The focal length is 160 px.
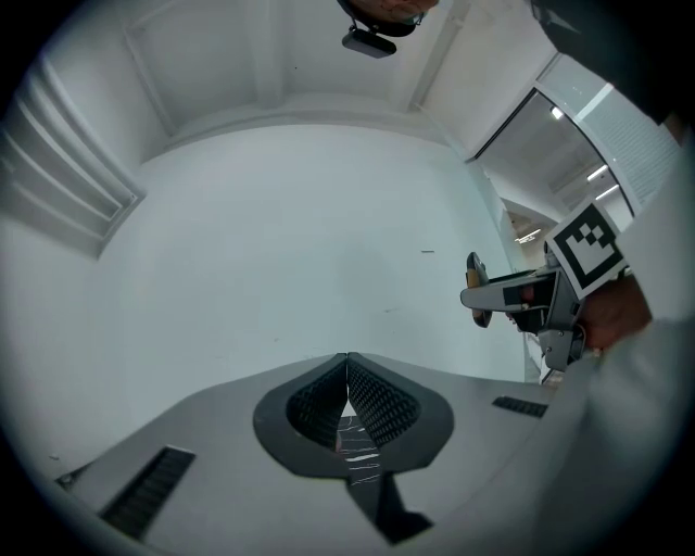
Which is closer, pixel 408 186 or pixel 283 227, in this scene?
pixel 283 227

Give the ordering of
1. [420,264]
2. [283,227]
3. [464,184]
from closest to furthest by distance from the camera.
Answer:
[283,227]
[420,264]
[464,184]

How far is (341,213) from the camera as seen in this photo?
0.781 meters

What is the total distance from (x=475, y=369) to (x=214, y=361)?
1288mm

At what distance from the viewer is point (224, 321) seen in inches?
22.59

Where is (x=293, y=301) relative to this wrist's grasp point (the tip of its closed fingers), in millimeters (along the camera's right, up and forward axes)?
(-225, -45, 539)

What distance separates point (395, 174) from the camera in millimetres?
919

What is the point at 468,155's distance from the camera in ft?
3.784

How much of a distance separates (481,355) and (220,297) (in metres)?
1.367

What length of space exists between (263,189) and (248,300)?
0.568 metres

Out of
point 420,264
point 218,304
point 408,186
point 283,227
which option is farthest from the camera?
point 408,186

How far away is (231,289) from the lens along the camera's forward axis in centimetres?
61.0

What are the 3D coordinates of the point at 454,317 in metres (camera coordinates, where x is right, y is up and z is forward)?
(0.565, -0.212, 0.757)

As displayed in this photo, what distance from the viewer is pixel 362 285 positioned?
714 millimetres

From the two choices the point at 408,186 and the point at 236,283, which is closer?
the point at 236,283

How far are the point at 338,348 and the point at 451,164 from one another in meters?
1.628

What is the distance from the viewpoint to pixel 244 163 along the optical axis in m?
0.760

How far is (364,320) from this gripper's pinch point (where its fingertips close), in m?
0.587

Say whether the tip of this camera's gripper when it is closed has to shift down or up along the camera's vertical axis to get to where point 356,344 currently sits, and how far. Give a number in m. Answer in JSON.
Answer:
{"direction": "down", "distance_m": 0.227}

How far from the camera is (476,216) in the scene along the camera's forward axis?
98.5cm

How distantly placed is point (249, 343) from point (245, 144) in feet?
3.891

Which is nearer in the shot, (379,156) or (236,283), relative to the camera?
(236,283)

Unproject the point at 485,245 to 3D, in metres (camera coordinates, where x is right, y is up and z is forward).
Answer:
(0.972, 0.220, 0.933)

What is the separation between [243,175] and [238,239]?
0.413 m

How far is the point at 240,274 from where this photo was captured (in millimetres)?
631

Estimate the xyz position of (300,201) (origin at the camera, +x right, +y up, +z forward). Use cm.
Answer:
(-23.2, 38.0, 75.9)

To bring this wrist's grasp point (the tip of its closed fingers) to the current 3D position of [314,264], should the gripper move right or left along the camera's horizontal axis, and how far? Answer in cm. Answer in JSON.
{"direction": "left", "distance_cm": 14.8}
